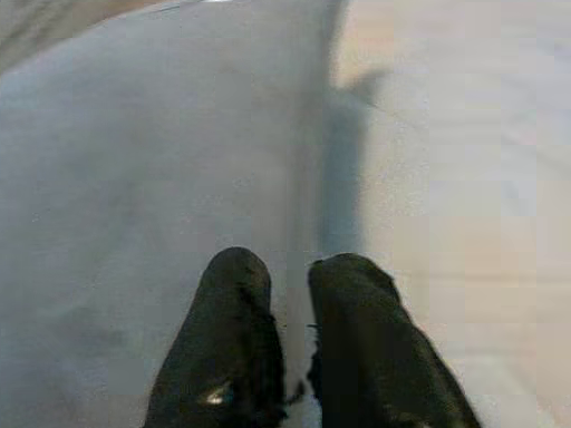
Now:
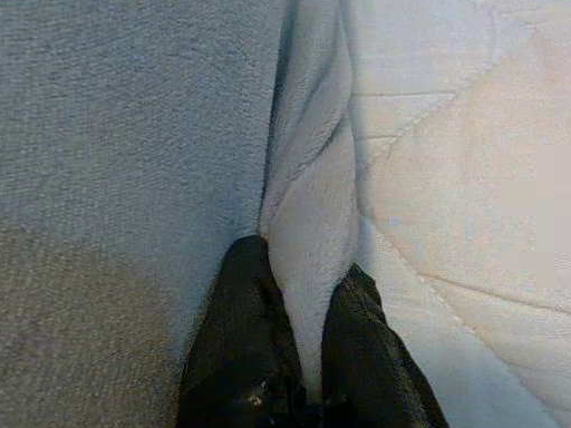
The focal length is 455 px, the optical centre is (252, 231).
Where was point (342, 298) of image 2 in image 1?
on the gripper
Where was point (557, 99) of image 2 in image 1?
out of view
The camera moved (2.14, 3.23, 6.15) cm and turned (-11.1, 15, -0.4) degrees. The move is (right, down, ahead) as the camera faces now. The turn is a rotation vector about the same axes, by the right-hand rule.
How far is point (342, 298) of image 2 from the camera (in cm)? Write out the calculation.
Same point in image 1: it moves with the camera, so can't triangulate
Depth ≈ 7.0 cm
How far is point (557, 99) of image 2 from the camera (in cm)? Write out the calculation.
Same point in image 1: out of view, so can't triangulate
Depth ≈ 12.6 cm
